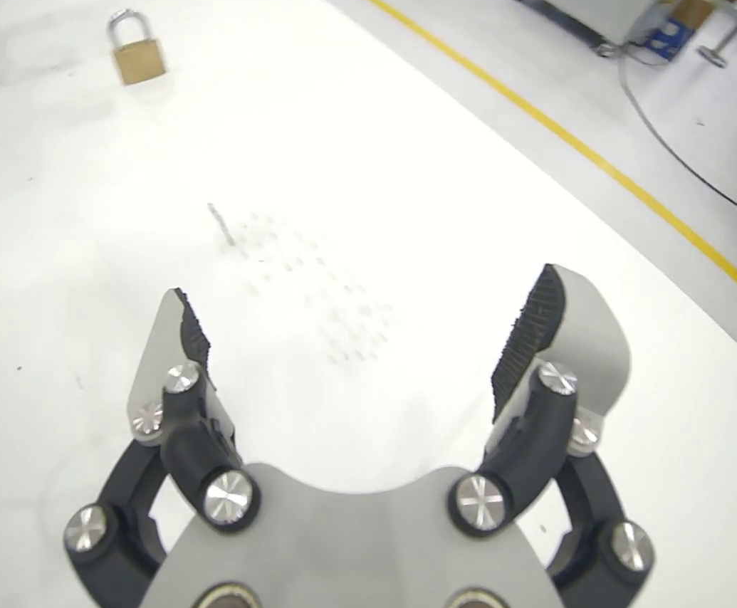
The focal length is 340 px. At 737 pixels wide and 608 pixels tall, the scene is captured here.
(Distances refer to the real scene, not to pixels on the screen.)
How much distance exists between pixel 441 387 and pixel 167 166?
272mm

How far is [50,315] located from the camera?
19.6 cm

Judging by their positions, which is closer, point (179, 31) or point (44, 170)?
point (44, 170)

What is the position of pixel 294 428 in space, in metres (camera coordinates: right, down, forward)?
(-0.042, 0.071, 0.200)

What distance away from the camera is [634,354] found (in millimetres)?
270

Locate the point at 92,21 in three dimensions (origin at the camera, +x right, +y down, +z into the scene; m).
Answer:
(-0.328, -0.337, 0.328)

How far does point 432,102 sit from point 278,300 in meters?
0.292

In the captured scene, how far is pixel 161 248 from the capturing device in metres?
0.228

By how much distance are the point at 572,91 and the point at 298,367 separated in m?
2.466

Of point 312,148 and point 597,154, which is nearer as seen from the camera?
point 312,148

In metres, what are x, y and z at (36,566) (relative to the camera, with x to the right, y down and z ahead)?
(-0.162, 0.131, 0.149)

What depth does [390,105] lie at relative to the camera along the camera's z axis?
34.7cm

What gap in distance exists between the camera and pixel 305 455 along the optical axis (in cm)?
19.6

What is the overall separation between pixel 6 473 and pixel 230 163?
0.827 feet

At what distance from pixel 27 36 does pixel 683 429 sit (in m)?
0.729

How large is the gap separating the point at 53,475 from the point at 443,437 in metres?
0.218

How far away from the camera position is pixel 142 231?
0.231 metres

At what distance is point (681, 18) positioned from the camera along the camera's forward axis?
7.677ft

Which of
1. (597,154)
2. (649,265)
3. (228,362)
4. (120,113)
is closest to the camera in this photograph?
(228,362)

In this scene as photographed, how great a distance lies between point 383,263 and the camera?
0.848ft

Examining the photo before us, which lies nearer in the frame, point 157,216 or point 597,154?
point 157,216

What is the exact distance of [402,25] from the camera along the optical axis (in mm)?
1887

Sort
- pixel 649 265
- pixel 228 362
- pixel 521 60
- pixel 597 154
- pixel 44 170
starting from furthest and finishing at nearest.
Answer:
1. pixel 521 60
2. pixel 597 154
3. pixel 649 265
4. pixel 44 170
5. pixel 228 362
